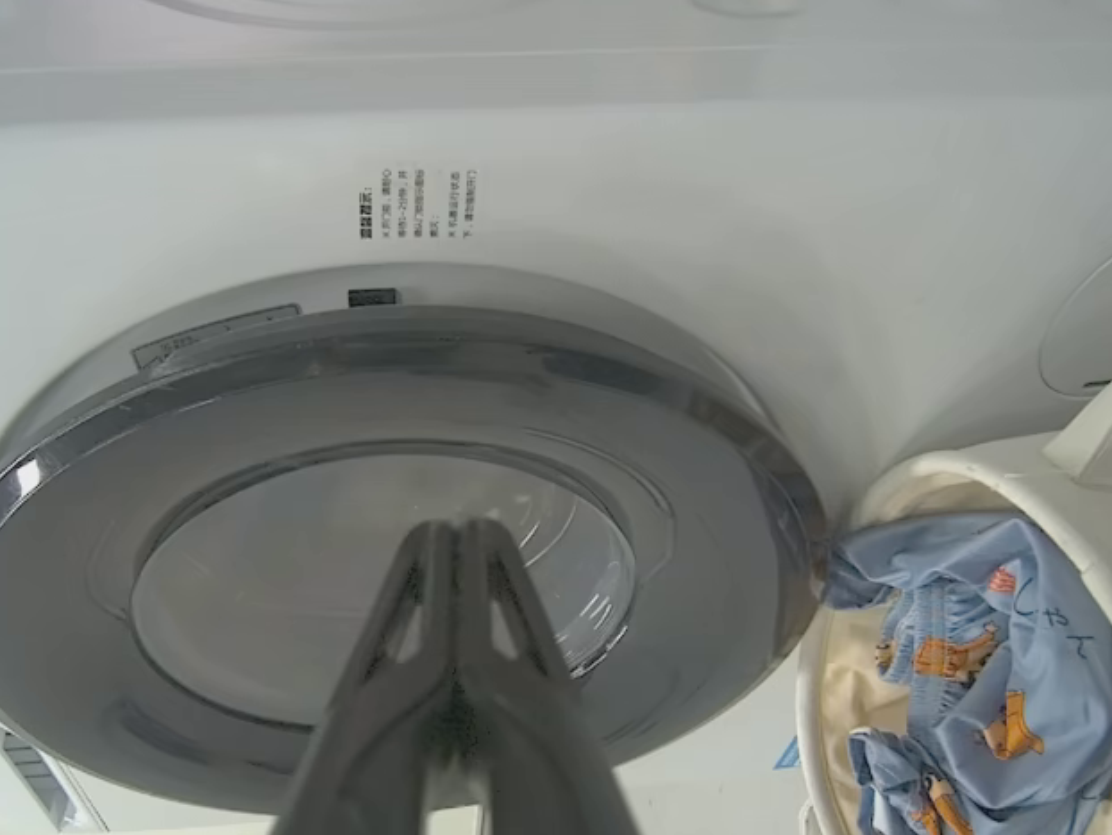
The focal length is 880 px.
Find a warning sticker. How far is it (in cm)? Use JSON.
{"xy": [421, 202], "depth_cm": 35.4}
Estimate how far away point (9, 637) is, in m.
0.461
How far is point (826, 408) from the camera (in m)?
0.462
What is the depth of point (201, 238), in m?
0.357
